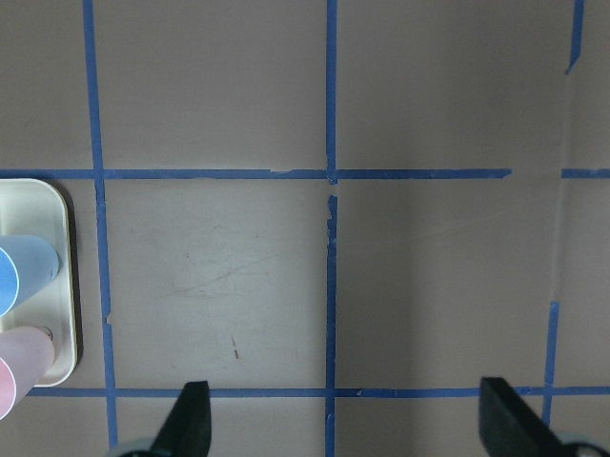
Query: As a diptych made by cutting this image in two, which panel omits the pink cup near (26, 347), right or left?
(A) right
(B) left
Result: A
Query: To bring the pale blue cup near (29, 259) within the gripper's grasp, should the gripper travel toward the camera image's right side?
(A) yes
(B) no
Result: B
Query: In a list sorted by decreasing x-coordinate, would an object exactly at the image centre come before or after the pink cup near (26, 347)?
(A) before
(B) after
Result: A
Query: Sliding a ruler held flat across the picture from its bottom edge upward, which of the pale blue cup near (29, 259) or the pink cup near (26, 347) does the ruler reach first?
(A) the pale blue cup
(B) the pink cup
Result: B
